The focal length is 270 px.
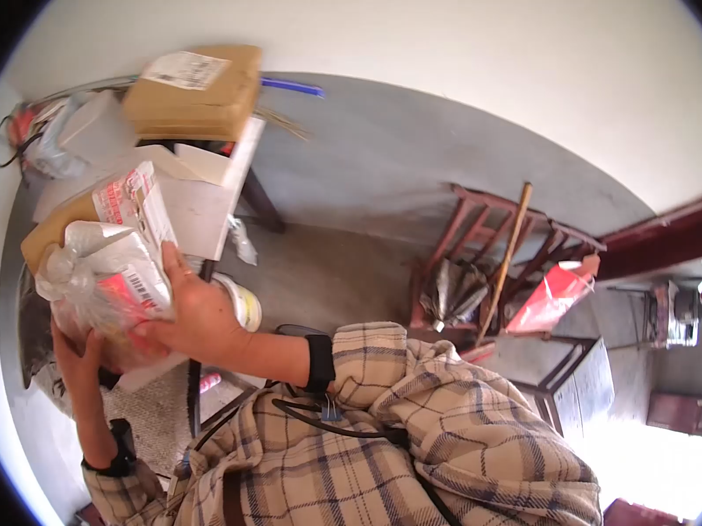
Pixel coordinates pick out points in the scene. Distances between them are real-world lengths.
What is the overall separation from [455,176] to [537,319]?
0.707 metres

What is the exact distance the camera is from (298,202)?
112.4cm

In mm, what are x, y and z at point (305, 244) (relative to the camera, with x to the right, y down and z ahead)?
(-228, -92, 1345)

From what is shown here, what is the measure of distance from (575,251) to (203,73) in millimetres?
1253

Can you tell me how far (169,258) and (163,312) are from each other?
5.8 centimetres

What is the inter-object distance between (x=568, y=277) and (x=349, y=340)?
87.7cm

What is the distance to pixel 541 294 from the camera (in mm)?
801

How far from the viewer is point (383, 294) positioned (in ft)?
4.198

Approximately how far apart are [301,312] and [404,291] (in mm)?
508

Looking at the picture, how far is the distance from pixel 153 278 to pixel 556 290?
3.577 feet

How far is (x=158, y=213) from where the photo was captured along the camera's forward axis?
10.33 inches

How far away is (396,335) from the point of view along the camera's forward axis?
277 millimetres

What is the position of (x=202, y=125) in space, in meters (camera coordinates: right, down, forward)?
(-0.233, -0.213, 0.336)

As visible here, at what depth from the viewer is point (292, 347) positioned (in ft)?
0.838

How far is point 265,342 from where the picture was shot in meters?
0.248

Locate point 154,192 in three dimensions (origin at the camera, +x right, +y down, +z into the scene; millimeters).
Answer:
(-234, -84, 253)

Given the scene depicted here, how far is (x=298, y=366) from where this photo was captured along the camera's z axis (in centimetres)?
24.4

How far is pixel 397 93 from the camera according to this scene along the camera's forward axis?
1.448 feet
